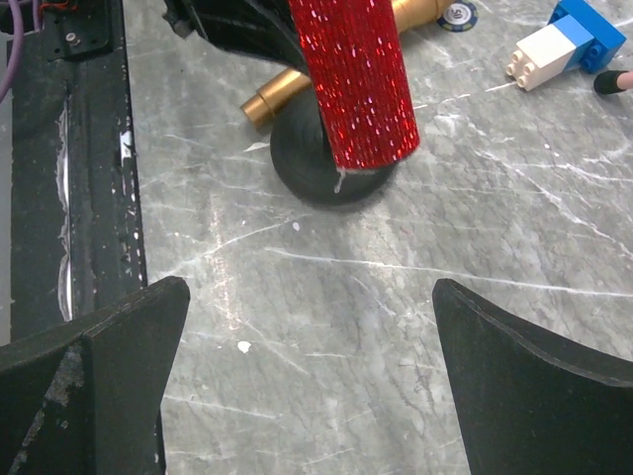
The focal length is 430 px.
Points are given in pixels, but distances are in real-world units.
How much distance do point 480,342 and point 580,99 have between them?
368 millimetres

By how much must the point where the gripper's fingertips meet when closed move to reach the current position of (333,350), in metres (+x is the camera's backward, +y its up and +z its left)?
(-0.182, -0.069, -0.017)

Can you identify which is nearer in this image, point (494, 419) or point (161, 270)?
point (494, 419)

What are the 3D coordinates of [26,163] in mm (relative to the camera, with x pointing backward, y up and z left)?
(-412, 71, 279)

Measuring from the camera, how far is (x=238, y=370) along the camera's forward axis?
1.097 ft

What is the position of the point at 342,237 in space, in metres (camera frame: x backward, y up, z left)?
(-0.360, 0.000, -0.022)

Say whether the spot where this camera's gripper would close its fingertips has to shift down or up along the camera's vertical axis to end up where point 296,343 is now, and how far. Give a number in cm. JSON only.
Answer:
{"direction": "down", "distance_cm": 6.5}

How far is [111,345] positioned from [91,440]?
0.79 inches

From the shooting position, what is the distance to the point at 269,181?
1.258ft

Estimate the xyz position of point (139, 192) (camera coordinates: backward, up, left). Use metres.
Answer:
(-0.394, 0.041, 0.161)

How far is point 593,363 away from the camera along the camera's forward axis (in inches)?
2.97

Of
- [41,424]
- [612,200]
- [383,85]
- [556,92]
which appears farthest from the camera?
[556,92]

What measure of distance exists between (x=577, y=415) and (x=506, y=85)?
389 millimetres

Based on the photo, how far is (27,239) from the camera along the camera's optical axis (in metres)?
0.386

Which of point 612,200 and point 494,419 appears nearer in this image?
point 494,419

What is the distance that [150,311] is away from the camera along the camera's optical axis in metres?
0.121

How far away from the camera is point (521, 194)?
1.163 ft

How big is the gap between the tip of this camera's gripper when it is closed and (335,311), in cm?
19.7

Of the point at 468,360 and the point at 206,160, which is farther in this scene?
the point at 206,160

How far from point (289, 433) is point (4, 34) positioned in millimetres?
512

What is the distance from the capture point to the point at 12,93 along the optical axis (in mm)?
442

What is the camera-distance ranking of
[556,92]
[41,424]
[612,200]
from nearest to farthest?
[41,424] → [612,200] → [556,92]

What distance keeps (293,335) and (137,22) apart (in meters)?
0.376

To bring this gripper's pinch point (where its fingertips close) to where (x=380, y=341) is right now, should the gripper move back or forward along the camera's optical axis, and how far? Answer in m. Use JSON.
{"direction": "forward", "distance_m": 0.180}

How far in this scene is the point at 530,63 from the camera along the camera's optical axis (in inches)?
14.20

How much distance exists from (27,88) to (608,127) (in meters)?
0.561

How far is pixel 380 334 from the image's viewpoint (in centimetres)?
33.1
